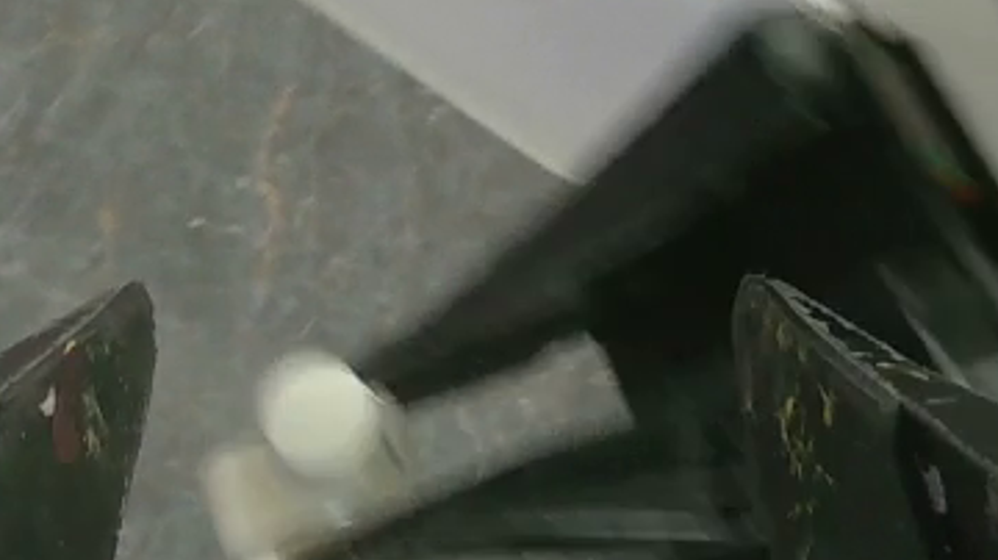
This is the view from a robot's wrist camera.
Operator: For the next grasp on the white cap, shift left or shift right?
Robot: Easy: left.
